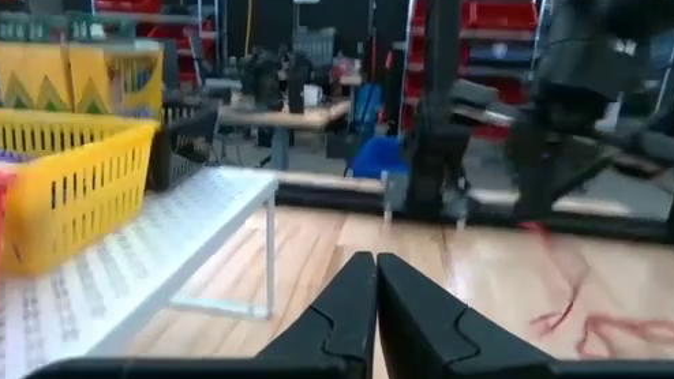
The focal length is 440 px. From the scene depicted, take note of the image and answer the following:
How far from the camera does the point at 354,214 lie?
68.0cm

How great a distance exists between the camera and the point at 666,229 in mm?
622

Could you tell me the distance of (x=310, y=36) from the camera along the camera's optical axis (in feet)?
12.216

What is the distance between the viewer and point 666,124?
0.581m

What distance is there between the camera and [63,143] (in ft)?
0.932

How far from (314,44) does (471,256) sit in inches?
135.69

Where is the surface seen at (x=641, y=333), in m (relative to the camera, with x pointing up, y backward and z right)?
(-0.138, -0.418, 0.293)

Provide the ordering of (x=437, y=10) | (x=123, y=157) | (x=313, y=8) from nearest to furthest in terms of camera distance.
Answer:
1. (x=123, y=157)
2. (x=437, y=10)
3. (x=313, y=8)

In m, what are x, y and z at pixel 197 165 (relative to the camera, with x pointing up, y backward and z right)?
(0.019, -0.360, -0.114)

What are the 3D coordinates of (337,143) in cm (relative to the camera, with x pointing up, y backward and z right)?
(21.0, -204.6, 0.2)

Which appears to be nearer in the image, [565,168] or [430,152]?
[565,168]

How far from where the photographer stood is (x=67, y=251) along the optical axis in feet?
0.715

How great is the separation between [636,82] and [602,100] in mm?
25

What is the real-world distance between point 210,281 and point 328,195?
28.3cm

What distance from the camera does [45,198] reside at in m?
0.193

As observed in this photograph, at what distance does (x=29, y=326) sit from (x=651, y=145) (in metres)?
0.408

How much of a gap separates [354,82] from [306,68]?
4.771ft

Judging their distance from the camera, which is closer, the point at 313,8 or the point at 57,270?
the point at 57,270

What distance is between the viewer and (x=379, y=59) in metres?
3.891

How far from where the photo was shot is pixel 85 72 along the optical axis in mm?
296

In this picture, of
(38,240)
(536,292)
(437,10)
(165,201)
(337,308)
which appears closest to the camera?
(337,308)

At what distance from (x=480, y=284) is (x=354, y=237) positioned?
17.7cm

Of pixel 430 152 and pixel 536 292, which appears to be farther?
pixel 430 152
